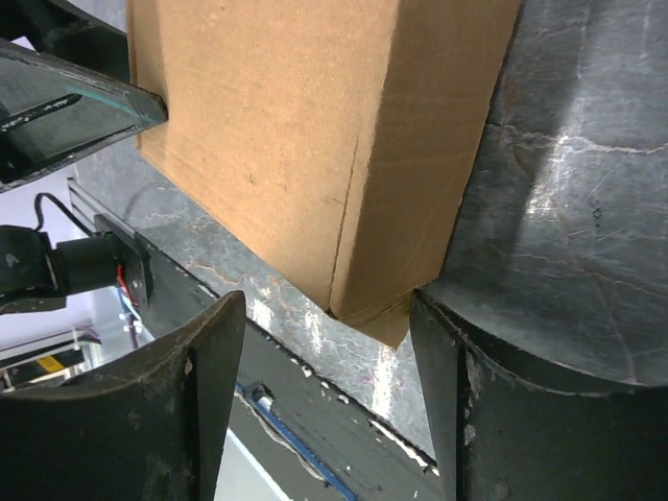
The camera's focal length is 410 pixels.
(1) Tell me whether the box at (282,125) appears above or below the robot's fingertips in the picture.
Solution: Above
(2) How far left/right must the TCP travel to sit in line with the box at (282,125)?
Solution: Left: 12 mm
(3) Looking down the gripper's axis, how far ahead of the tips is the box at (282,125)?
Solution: 26 mm
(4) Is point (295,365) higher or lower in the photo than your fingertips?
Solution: Lower
